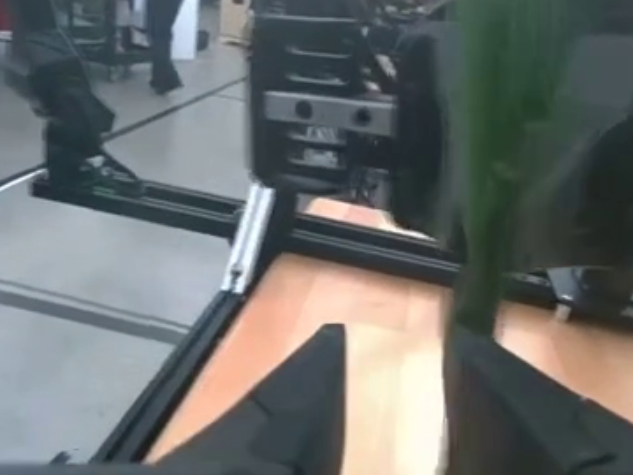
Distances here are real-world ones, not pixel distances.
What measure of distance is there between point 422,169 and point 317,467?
0.112 m

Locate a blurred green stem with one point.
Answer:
[466,278]

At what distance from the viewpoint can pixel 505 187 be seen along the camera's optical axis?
0.308 feet

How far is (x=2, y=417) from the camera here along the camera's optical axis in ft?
4.379

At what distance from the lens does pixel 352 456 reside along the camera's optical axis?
0.352 meters

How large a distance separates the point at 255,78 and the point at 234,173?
283.9 centimetres

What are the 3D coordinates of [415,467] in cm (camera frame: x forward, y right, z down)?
(35.1, 6.3, 14.4)

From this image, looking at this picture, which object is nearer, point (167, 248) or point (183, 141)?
point (167, 248)

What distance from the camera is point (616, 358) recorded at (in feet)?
1.645

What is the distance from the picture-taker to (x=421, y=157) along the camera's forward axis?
163 millimetres

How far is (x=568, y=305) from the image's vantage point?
1.798 feet

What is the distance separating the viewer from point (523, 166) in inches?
3.75

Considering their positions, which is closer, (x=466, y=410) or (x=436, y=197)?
(x=466, y=410)

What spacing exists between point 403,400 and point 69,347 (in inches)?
55.69

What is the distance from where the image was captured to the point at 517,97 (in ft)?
0.317

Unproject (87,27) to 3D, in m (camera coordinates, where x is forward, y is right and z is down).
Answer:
(4.057, -1.582, -1.452)

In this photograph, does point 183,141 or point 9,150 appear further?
point 183,141

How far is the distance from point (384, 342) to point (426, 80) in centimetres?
34.6
